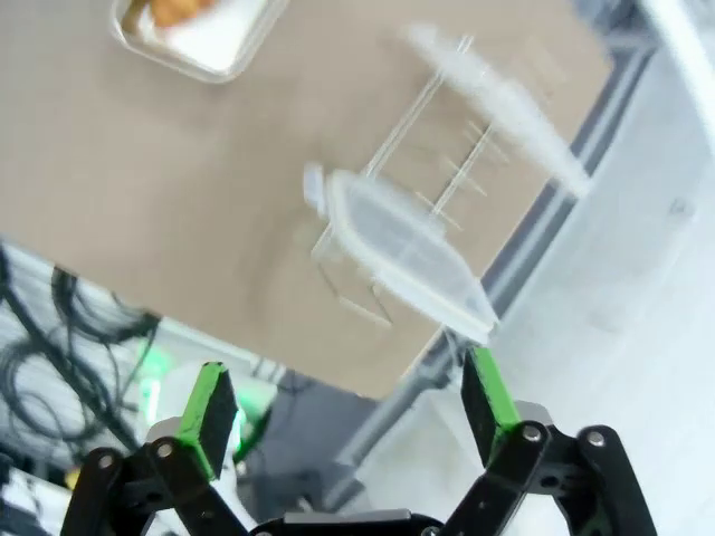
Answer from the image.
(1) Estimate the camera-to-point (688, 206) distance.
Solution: Approx. 118.9 centimetres
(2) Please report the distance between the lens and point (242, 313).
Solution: Approx. 43.4 centimetres
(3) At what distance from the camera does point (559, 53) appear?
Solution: Approx. 42.5 centimetres
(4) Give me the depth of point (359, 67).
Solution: Approx. 37.4 centimetres
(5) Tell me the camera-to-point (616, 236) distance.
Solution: Approx. 144.5 centimetres
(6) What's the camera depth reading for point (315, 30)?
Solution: Approx. 34.7 centimetres
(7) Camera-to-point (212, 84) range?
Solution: Approx. 33.9 centimetres
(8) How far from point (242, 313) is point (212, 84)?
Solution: Approx. 24.3 centimetres
